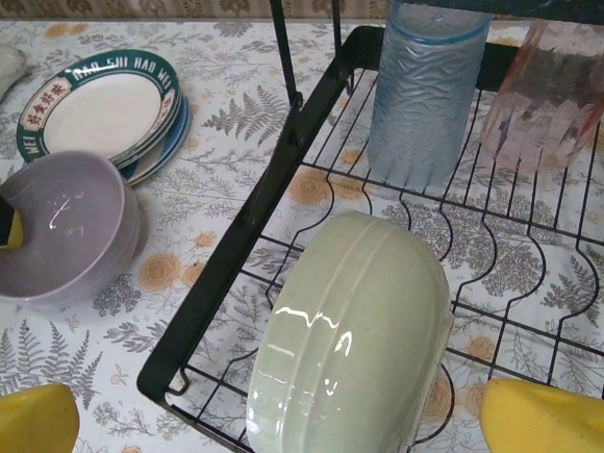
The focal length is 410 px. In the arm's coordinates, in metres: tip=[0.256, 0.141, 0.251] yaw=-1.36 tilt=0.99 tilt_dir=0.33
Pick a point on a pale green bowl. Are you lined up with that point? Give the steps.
Pale green bowl: pixel (354, 342)
Going straight down, the gripper lands at: (317, 444)
Gap right in the image ≈ 0.020 m
Gap up in the image ≈ 0.037 m
Image right, in the arm's axes = (cos(yaw), sin(yaw)) = (cos(-1.36), sin(-1.36)) = (0.209, -0.978)
Image up, in the arm's axes = (-sin(yaw), cos(yaw)) = (0.978, 0.209)
Move = gap right * image right + gap up * image up = 0.020 * (0.209, -0.978) + 0.037 * (0.978, 0.209) = (0.040, -0.012) m
New position = tip + move = (0.256, 0.141) + (0.040, -0.012) = (0.296, 0.129) m
Distance to move = sqrt(0.040^2 + (-0.012)^2) = 0.042 m
Lined up (within 0.02 m)? 0.042 >= 0.02, so no
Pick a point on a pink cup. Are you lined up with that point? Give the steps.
Pink cup: pixel (552, 96)
Going straight down, the gripper lands at: (317, 444)
Gap right in the image ≈ 0.187 m
Gap up in the image ≈ 0.229 m
Image right, in the arm's axes = (cos(yaw), sin(yaw)) = (cos(-1.36), sin(-1.36)) = (0.209, -0.978)
Image up, in the arm's axes = (-sin(yaw), cos(yaw)) = (0.978, 0.209)
Move = gap right * image right + gap up * image up = 0.187 * (0.209, -0.978) + 0.229 * (0.978, 0.209) = (0.263, -0.135) m
New position = tip + move = (0.256, 0.141) + (0.263, -0.135) = (0.519, 0.006) m
Distance to move = sqrt(0.263^2 + (-0.135)^2) = 0.296 m
Lined up (within 0.02 m)? 0.296 >= 0.02, so no
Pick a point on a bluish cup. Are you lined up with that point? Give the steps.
Bluish cup: pixel (422, 96)
Going straight down, the gripper lands at: (317, 444)
Gap right in the image ≈ 0.090 m
Gap up in the image ≈ 0.226 m
Image right, in the arm's axes = (cos(yaw), sin(yaw)) = (cos(-1.36), sin(-1.36)) = (0.209, -0.978)
Image up, in the arm's axes = (-sin(yaw), cos(yaw)) = (0.978, 0.209)
Move = gap right * image right + gap up * image up = 0.090 * (0.209, -0.978) + 0.226 * (0.978, 0.209) = (0.240, -0.041) m
New position = tip + move = (0.256, 0.141) + (0.240, -0.041) = (0.496, 0.100) m
Distance to move = sqrt(0.240^2 + (-0.041)^2) = 0.243 m
Lined up (within 0.02 m)? 0.243 >= 0.02, so no
